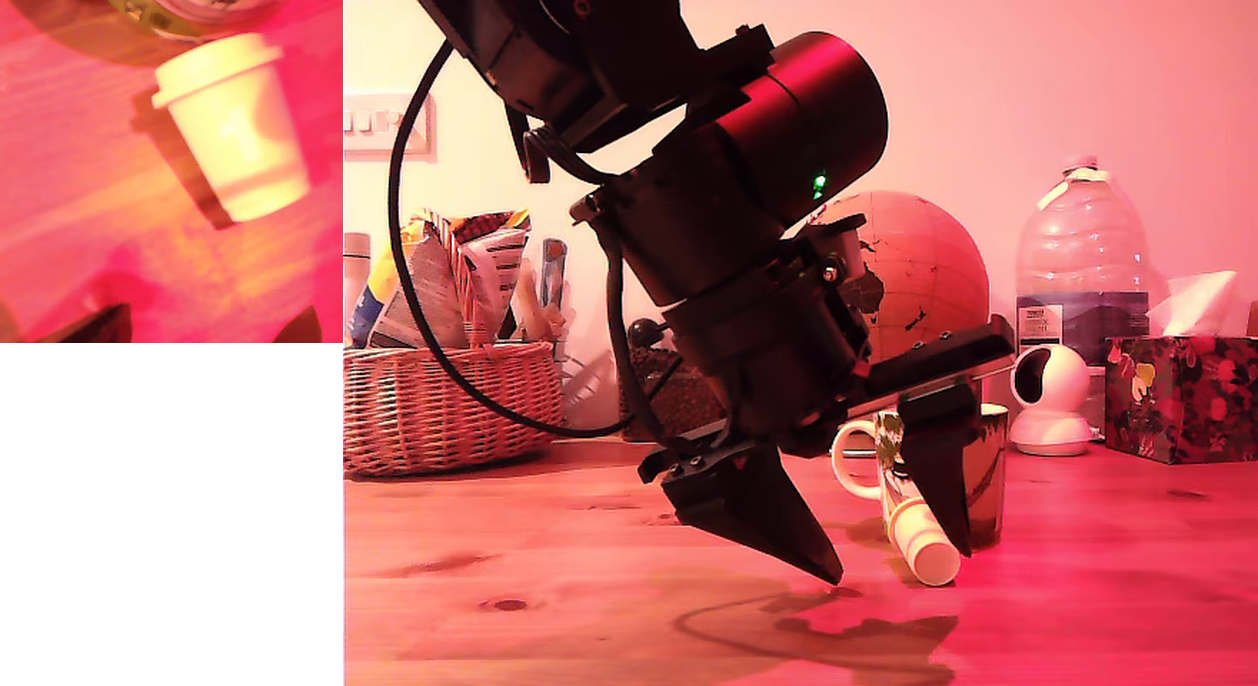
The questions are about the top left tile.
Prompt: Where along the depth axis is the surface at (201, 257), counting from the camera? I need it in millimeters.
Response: 147 millimeters

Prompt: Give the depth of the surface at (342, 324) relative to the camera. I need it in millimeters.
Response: 151 millimeters

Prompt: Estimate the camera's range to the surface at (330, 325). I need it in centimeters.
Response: 15.0 centimeters

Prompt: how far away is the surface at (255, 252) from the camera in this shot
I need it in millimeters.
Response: 150 millimeters

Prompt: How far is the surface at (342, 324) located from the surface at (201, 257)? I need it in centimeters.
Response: 4.7 centimeters

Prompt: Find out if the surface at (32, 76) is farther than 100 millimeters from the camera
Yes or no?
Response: yes

